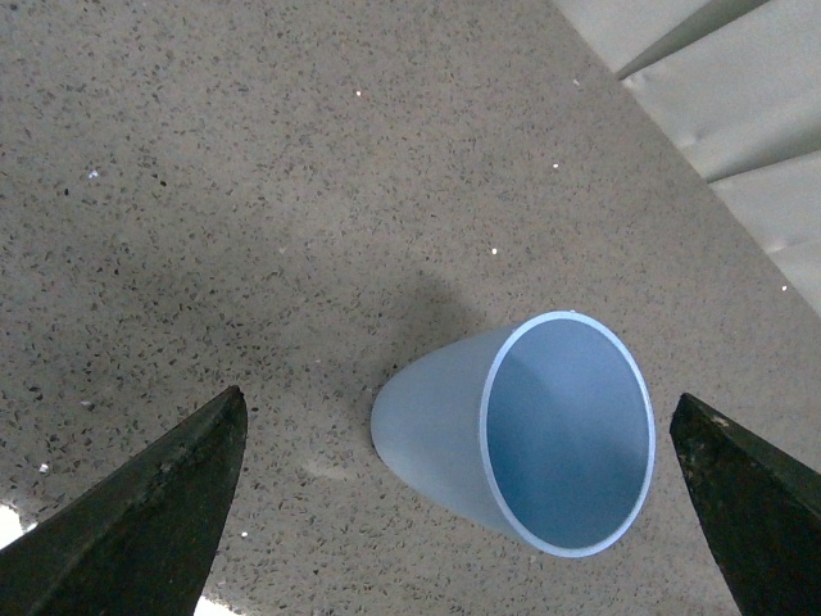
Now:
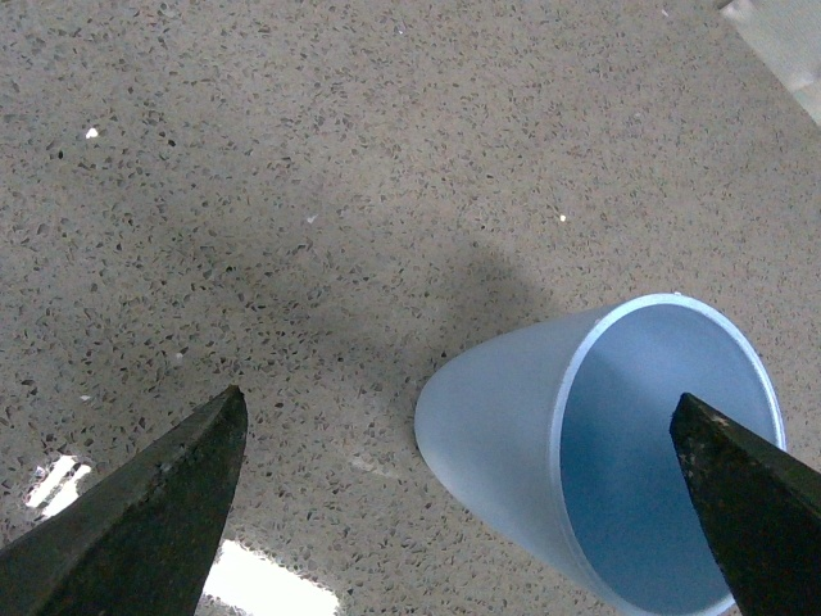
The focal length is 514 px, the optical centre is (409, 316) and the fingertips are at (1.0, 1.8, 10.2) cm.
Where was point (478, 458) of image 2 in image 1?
[424, 449]
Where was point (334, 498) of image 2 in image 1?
[302, 490]
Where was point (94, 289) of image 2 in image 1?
[94, 308]
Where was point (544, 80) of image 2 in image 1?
[478, 135]
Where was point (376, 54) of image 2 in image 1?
[337, 111]
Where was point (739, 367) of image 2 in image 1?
[621, 372]
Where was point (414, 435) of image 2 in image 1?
[371, 435]
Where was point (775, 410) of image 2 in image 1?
[650, 411]
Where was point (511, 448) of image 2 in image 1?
[449, 438]
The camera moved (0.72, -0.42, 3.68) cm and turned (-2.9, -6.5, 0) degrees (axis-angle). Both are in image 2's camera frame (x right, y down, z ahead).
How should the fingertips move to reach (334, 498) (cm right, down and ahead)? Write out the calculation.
In image 1: (302, 490)
Lens distortion: small
With the camera's turn undone = (302, 490) rotated by (2.9, 6.5, 0) degrees = (363, 459)
Parallax in y = 459 - 498 = -39 px
Pixels from centre = 459 - 316 = 143 px
Depth = (focal length * move down - pixels from centre * move ahead) / parallax = (514 * (-0.42) - 143 * 3.68) / (-39) = (-215.88 - 526.24) / (-39) = -742.12 / (-39) = 19.0 cm
Right of the camera = (x - centre x) * depth / focal length = (334 - 409) * 19.0 / 514 = -2.8 cm
Down from the camera = (y - centre y) * depth / focal length = (498 - 316) * 19.0 / 514 = 6.7 cm
From the fingertips = (right, down, depth) - fingertips = (-2.8, 6.7, 19.0) - (1.0, 1.8, 10.2) = (-3.8, 4.9, 8.8) cm
If I closed now, would that point be between the fingertips? no
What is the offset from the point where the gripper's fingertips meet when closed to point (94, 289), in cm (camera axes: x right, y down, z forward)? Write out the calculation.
In image 1: (94, 308)
Lens distortion: small
With the camera's turn undone = (94, 308) rotated by (2.9, 6.5, 0) degrees = (169, 283)
Parallax in x = 169 - 94 = 75 px
Pixels from centre = 169 - 409 = -240 px
Depth = (focal length * move right - pixels from centre * move ahead) / parallax = (514 * 0.72 - (-240) * 3.68) / 75 = (370.08 - (-883.2)) / 75 = 1253.28 / 75 = 16.7 cm
Right of the camera ~ -10.4 cm
Down from the camera ~ -0.9 cm
From the fingertips = (right, down, depth) - fingertips = (-10.4, -0.9, 16.7) - (1.0, 1.8, 10.2) = (-11.4, -2.7, 6.5) cm
If I closed now, would that point be between the fingertips? no
